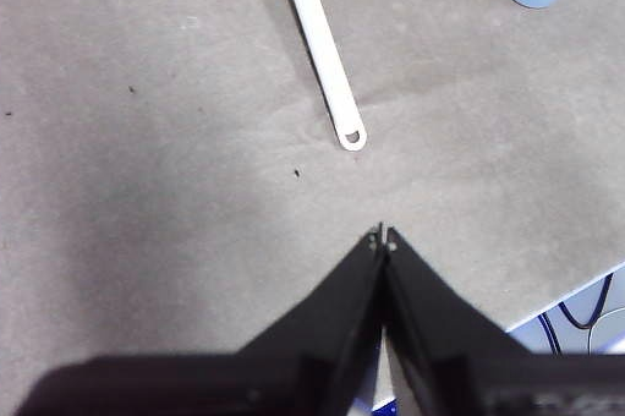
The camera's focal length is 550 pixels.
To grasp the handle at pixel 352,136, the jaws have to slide left.
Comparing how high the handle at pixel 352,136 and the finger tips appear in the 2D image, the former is higher.
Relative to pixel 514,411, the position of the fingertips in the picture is higher.
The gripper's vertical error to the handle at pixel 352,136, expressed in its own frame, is 3 in down.
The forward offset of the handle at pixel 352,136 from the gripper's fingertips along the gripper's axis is 11 in.
